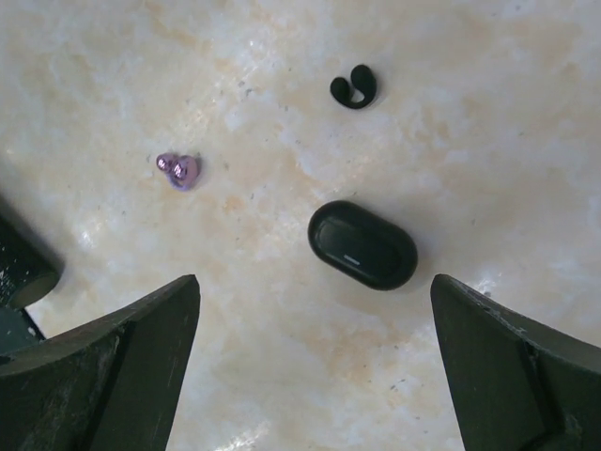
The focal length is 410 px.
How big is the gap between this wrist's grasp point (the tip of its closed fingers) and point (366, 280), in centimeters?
8.9

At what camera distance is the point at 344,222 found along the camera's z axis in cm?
23.3

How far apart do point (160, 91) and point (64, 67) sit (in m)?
0.084

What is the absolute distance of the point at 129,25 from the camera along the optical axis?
286mm

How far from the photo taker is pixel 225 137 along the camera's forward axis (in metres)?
0.273

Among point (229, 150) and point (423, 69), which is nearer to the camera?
point (423, 69)

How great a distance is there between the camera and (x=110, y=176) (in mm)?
306

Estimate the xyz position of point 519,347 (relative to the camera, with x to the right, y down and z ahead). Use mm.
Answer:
(46, 25, 81)

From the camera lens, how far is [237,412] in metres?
0.296

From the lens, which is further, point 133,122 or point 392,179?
point 133,122

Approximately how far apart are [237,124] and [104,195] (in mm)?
120

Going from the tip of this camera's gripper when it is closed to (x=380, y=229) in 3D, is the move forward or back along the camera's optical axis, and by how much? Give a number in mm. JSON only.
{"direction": "forward", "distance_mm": 80}

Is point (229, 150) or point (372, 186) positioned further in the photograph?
point (229, 150)

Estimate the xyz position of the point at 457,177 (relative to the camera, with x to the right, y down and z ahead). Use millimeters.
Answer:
(91, -28, 228)

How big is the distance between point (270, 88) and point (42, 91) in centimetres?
18.6

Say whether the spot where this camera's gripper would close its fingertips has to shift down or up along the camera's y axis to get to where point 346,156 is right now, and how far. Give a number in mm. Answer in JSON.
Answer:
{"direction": "up", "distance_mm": 64}

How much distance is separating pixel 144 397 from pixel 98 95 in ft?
0.862

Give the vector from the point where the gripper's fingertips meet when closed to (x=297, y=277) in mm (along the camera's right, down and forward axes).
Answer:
(-7, 13, 119)

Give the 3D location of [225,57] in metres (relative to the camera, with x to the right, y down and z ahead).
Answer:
(-0.048, -0.108, 0.266)

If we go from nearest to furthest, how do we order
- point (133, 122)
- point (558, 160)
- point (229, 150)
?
point (558, 160), point (229, 150), point (133, 122)

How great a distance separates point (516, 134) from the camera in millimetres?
216

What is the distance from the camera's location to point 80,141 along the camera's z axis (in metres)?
0.312

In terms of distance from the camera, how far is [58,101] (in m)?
0.313

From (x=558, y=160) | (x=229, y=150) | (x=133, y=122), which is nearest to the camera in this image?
(x=558, y=160)

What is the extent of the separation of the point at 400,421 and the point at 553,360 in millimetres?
212

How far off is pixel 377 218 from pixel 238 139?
0.106 metres

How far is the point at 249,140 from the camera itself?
26.8 centimetres
